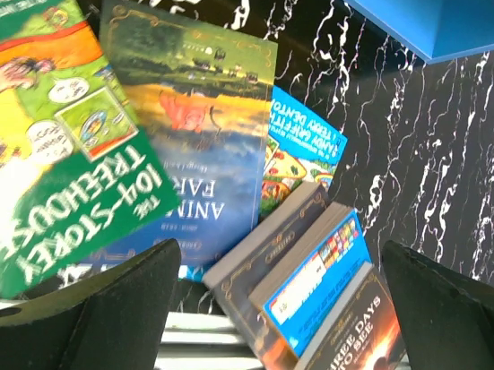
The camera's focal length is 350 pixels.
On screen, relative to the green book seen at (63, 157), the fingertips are lower.
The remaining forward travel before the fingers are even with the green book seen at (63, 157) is 91 mm.
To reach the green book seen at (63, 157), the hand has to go left.
